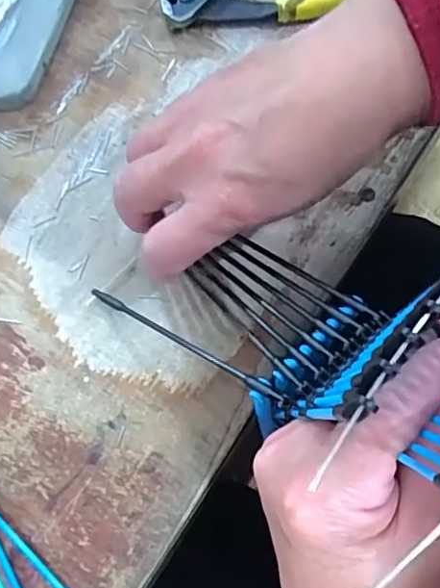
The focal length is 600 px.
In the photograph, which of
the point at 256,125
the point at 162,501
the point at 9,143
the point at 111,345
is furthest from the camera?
the point at 9,143

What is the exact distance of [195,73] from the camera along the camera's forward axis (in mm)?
343

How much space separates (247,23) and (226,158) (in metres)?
0.15

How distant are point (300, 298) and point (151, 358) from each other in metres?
0.08

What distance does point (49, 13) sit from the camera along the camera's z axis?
0.34 meters

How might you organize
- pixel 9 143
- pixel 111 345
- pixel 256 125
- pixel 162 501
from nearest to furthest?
pixel 256 125 → pixel 162 501 → pixel 111 345 → pixel 9 143

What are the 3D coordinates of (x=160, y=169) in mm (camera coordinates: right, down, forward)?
(-23, -49, 248)

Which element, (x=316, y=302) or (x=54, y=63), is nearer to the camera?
(x=316, y=302)

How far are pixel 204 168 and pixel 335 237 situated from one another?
92mm

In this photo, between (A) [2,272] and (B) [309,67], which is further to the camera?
(A) [2,272]

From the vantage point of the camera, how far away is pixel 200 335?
0.944 ft

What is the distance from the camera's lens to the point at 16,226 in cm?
31.5

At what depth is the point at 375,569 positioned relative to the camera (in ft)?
0.55

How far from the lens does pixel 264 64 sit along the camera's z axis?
0.24 m

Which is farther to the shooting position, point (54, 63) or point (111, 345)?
point (54, 63)

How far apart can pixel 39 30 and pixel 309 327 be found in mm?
220

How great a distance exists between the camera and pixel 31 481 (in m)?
0.27

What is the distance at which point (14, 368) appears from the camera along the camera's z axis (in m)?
0.29

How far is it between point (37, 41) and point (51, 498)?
0.23 m

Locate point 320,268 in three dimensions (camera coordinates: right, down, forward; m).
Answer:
(0.050, -0.012, 0.297)

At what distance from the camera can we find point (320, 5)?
1.117 feet

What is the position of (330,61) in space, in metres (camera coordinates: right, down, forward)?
(0.042, -0.086, 0.231)

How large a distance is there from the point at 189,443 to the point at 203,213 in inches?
4.07
